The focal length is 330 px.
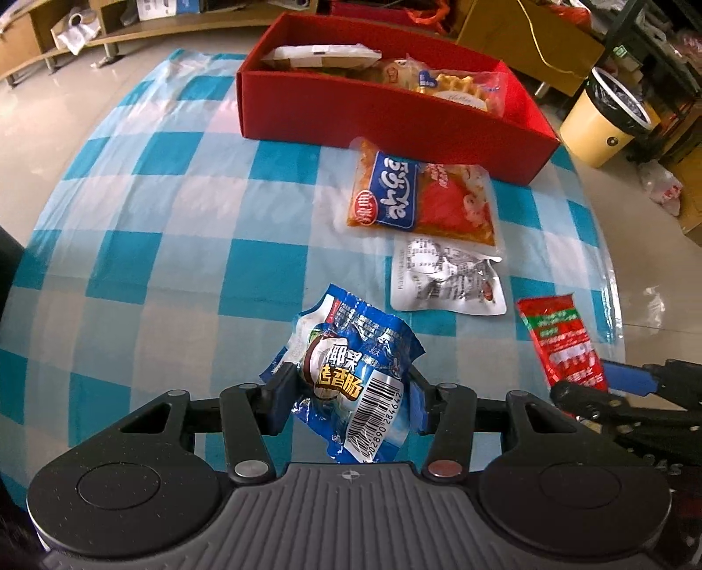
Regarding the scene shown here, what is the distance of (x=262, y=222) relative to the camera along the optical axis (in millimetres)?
227

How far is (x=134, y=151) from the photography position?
9.16 inches

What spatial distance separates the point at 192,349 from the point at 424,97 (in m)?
0.242

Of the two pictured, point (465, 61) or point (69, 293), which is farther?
point (465, 61)

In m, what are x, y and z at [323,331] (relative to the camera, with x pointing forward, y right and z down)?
(0.141, -0.012, 0.015)

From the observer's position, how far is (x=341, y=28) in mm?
289

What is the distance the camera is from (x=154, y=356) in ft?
0.598

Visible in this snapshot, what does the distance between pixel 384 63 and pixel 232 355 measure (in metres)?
0.336

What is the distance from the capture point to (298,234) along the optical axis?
228 mm

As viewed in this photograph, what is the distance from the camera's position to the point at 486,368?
0.719 feet

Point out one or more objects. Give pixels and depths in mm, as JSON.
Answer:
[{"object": "red box", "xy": [386, 119], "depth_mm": 234}, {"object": "glossy blue-checked cloth", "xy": [175, 246], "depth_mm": 209}, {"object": "crumpled blue packet", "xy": [351, 377], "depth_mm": 129}, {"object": "yellow bin", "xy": [606, 119], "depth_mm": 624}, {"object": "silver pouch", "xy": [445, 281], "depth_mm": 227}, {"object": "orange-and-blue pack", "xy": [421, 200], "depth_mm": 229}]

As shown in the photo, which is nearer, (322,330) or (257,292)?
(322,330)

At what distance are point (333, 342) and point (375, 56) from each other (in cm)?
24.4

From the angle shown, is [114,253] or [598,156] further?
[598,156]

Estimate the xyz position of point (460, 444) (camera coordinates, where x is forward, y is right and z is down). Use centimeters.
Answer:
(6.8, 2.5, 3.4)

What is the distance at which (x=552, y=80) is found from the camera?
693 millimetres

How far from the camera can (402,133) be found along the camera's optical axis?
0.247 m

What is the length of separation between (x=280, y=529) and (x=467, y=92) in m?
0.334
